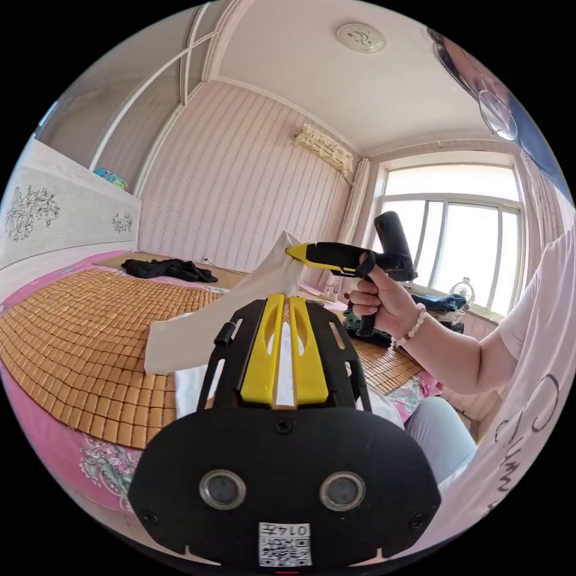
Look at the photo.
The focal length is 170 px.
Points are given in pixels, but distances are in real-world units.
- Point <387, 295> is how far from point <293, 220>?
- About 235.9 cm.
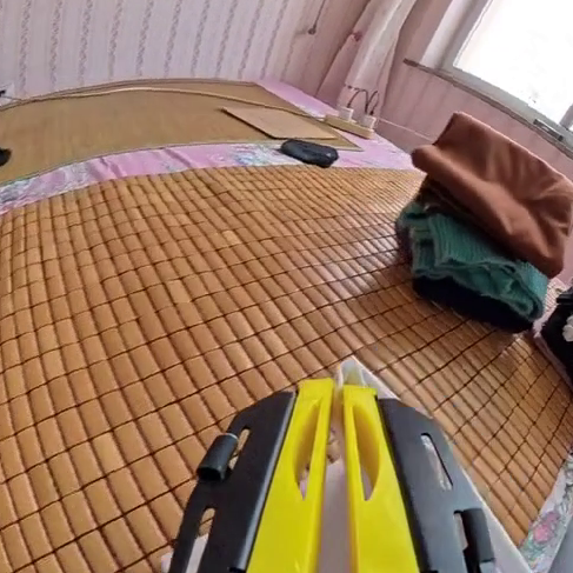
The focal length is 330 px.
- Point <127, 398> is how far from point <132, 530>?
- About 13.2 cm.
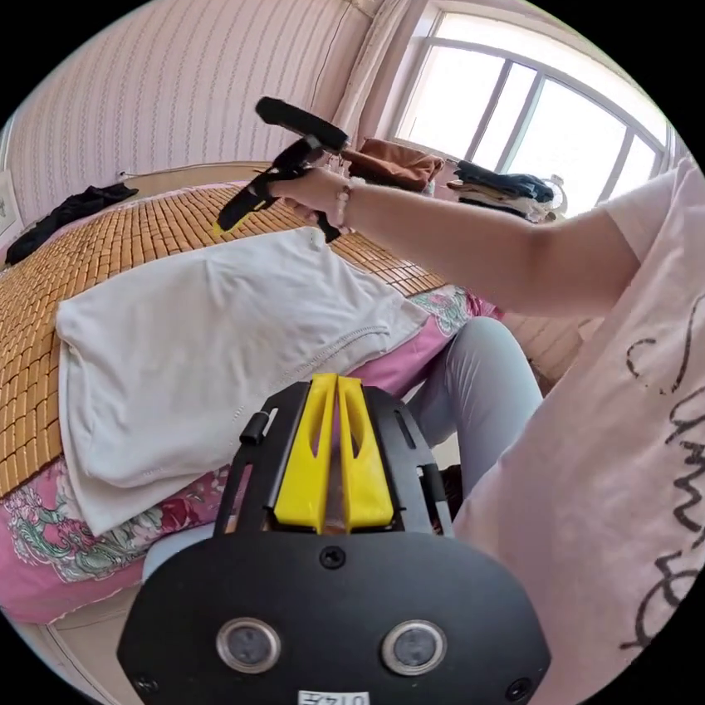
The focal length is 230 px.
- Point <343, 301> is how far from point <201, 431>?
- About 25.0 cm.
